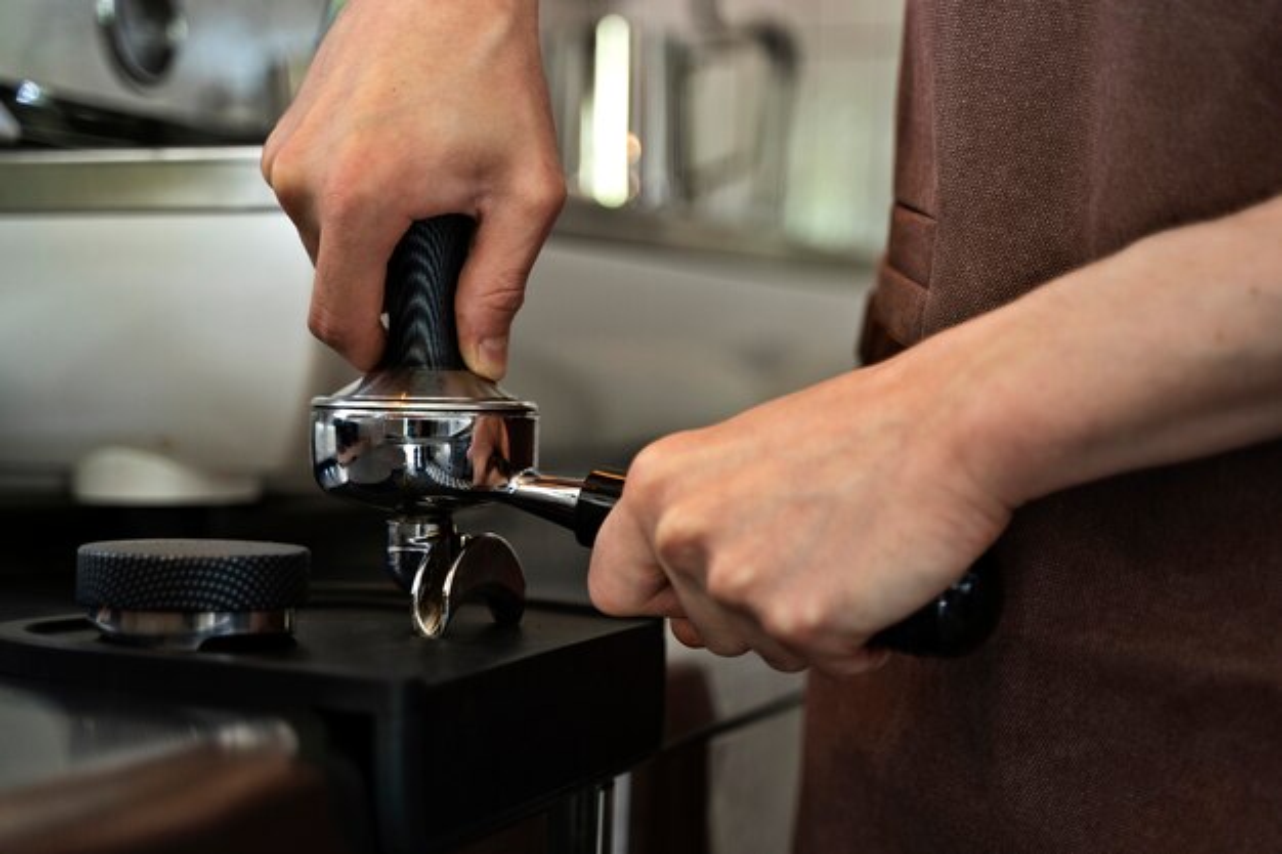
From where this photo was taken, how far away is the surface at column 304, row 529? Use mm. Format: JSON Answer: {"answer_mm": 1002}
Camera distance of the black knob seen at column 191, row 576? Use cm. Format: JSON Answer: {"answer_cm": 66.9}
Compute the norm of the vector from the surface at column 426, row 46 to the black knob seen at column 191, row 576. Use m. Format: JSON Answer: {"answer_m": 0.196}
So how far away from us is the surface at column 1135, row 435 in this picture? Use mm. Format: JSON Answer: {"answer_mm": 646}
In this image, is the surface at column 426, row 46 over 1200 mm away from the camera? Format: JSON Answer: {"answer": false}
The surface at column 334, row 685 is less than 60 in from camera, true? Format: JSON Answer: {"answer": true}
